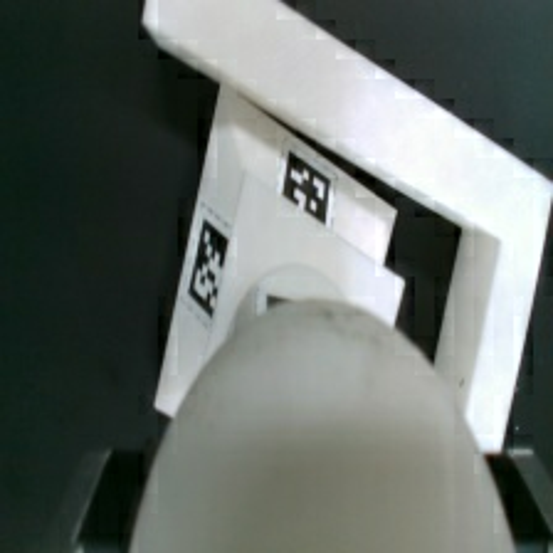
When pixel (174, 151) and pixel (250, 67) are compared by distance to the camera, the closer is pixel (250, 67).
The scene depth at pixel (494, 33) is 7 in.
The scene depth at pixel (23, 159) is 7 in.
Along the camera's viewing axis, pixel (366, 48) is 7 in out.
The distance separating pixel (23, 159) and pixel (366, 48) is roughly 6 in.
Of pixel (161, 40) and pixel (445, 85), the one in front from the camera's view is pixel (161, 40).
The distance separating pixel (250, 67) and pixel (494, 33) is roughly 5 in.
